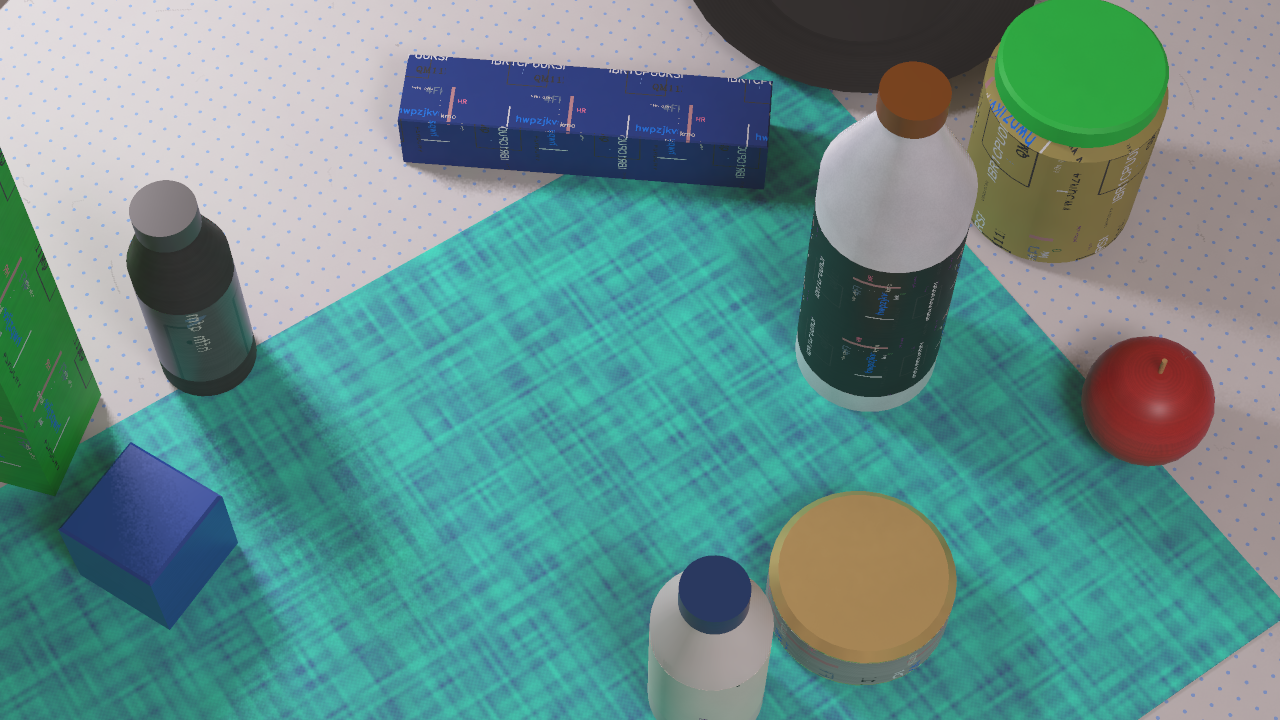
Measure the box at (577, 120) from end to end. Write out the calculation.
Actual size ≈ 18.6 cm
Edges: (400, 107), (768, 135)
Apparent size = √((768 - 400)² + (135 - 107)²) = 369 px
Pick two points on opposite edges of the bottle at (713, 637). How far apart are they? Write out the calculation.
Actual size ≈ 5.1 cm
Edges: (649, 637), (771, 637)
Apparent size = 771 - 649 = 122 px
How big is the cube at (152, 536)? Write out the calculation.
Actual size ≈ 6.9 cm
Edges: (92, 489), (208, 580)
Apparent size = √((208 - 92)² + (580 - 489)²) = 147 px
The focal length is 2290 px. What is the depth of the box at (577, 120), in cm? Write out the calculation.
Distance from the camera = focal length · actual size / apparent size = 2290 · 18.6 / 369 = 115.4 cm
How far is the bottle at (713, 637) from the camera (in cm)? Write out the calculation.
Distance from the camera = focal length · actual size / apparent size = 2290 · 5.1 / 122 = 95.7 cm
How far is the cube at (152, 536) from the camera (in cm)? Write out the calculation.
Distance from the camera = focal length · actual size / apparent size = 2290 · 6.9 / 147 = 107.5 cm
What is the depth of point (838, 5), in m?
1.228
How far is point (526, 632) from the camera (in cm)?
105.2
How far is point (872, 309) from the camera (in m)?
1.028
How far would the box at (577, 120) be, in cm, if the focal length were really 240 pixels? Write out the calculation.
Distance from the camera = focal length · actual size / apparent size = 240 · 18.6 / 369 = 12.1 cm
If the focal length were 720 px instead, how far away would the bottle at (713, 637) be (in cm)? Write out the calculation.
Distance from the camera = focal length · actual size / apparent size = 720 · 5.1 / 122 = 30.1 cm
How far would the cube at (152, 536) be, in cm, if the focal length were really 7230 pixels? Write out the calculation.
Distance from the camera = focal length · actual size / apparent size = 7230 · 6.9 / 147 = 339.4 cm
